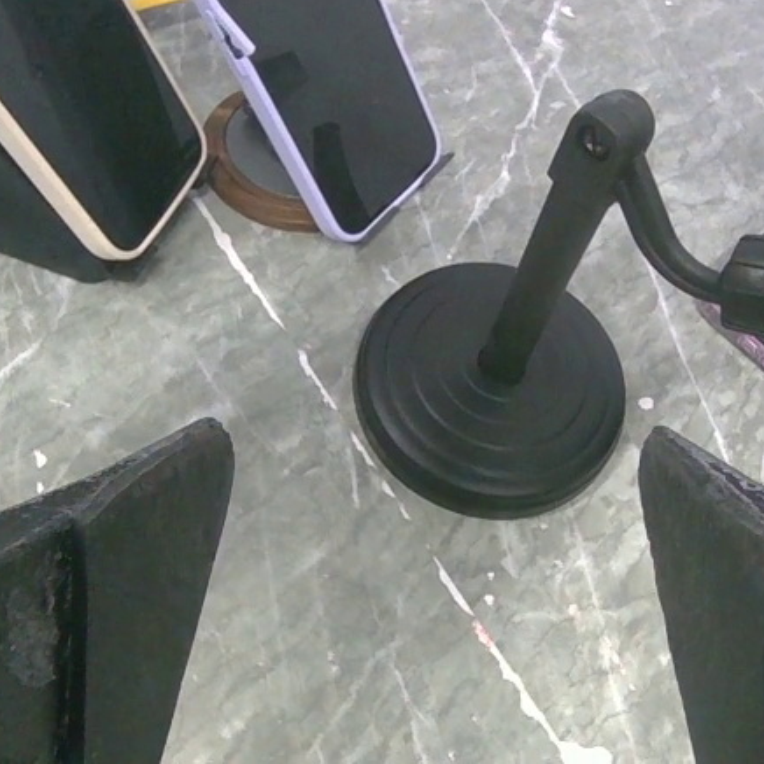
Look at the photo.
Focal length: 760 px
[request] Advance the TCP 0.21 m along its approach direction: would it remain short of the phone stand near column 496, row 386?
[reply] no
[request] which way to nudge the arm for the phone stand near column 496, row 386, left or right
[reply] Right, no doubt.
